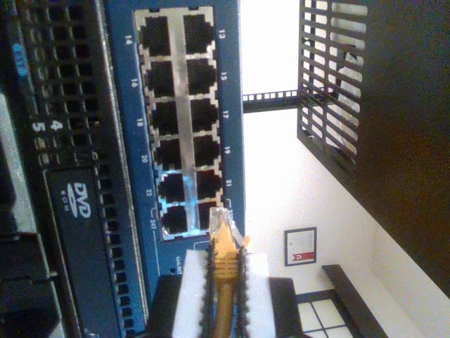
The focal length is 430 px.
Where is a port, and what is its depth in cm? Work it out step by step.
Position in the image: (204, 112)
Edge pixels: (203, 99), (206, 130)
Apparent span = √((206 - 203)² + (130 - 99)²) = 31 px
True span ≈ 1.2 cm
Depth = focal length · true span / apparent span = 430 · 1.2 / 31 = 16.6 cm
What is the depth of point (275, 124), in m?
4.052
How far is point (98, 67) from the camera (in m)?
0.135
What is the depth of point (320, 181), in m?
4.567
